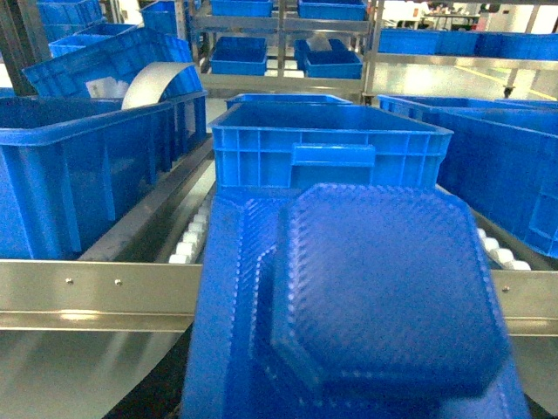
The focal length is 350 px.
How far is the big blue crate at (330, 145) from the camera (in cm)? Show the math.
Physical size ≈ 31.0 cm
Opposite edges: (213, 144), (446, 147)
Size in pixels = √((446 − 213)² + (147 − 144)²) = 233 px
Depth = focal length × physical size ÷ size in pixels = 350 × 31.0 ÷ 233 = 46.6 cm
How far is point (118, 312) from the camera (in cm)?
43.7
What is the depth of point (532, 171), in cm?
51.4
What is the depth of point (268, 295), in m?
0.080
